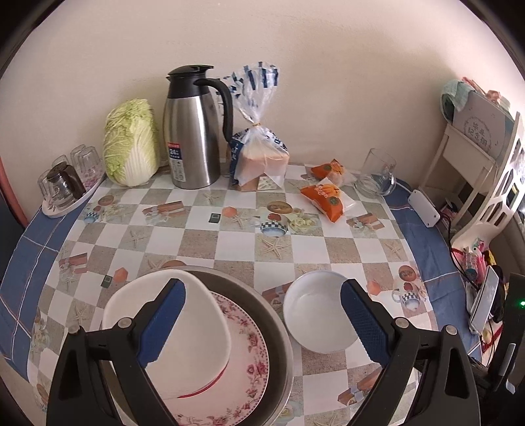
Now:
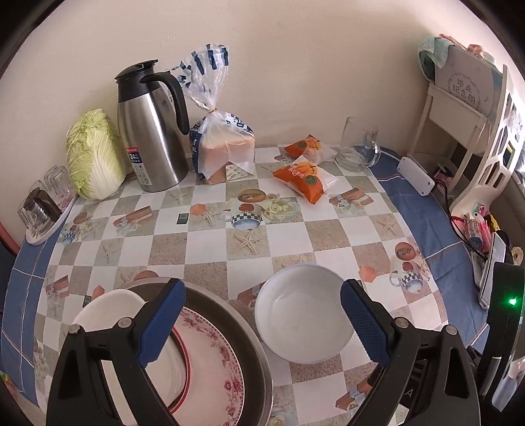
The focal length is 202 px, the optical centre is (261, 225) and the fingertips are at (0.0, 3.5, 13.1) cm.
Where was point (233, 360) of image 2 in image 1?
[261, 345]
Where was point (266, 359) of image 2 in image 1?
[290, 349]
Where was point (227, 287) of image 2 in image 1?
[253, 284]
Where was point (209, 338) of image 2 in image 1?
[239, 325]
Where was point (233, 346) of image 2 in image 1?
[262, 332]
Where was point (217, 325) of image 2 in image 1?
[250, 313]
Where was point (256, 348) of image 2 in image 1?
[283, 337]
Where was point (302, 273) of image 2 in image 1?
[323, 278]
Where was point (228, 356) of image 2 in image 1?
[256, 341]
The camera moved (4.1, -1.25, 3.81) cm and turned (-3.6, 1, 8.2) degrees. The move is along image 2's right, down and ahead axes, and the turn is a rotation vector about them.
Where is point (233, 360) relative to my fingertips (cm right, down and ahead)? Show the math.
Same point in image 1: (261, 345)
Lens distortion: too large to triangulate
Estimated depth ≈ 16.0 cm
Right of the camera ≈ -2.7 cm
Down from the camera ≈ 13.0 cm
From the fingertips = (right, down, depth) − fingertips = (-2.7, 13.0, 16.0) − (0.0, 3.5, 13.1) = (-2.7, 9.5, 2.9) cm
Would the fingertips close on that exact spot? no
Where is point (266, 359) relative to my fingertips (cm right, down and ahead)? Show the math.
Same point in image 1: (290, 349)
Lens distortion: too large to triangulate
Estimated depth ≈ 15.8 cm
Right of the camera ≈ 0.4 cm
Down from the camera ≈ 12.6 cm
From the fingertips = (right, down, depth) − fingertips = (0.4, 12.6, 15.8) − (0.0, 3.5, 13.1) = (0.4, 9.1, 2.7) cm
Would the fingertips close on that exact spot? no
